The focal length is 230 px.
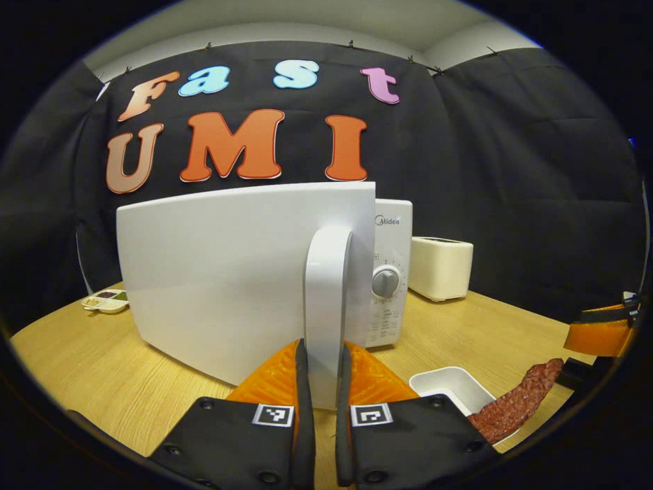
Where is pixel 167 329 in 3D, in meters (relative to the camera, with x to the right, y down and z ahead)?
(-0.173, 0.106, 0.184)

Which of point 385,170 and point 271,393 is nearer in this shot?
point 271,393

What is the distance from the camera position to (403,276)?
0.938 feet

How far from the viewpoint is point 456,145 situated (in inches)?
27.08

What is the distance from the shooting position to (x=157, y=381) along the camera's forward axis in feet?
0.563

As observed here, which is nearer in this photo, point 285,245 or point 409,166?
point 285,245

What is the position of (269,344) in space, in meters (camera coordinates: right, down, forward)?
(-0.042, 0.085, 0.148)

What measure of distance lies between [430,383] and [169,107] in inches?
45.53

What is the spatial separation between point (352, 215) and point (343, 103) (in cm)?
84.0

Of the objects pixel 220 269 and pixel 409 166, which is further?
pixel 409 166

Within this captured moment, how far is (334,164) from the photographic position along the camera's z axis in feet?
2.394

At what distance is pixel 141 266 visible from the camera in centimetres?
17.3

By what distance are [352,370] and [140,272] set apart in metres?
0.229

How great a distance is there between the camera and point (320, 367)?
117 mm

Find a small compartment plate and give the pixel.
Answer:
(106, 299)

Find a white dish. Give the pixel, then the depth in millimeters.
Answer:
[451, 384], 186 millimeters

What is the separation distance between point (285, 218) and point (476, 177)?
85.1 cm

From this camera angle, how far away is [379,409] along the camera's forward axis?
6.3 cm

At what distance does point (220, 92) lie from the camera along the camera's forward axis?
60.7 centimetres
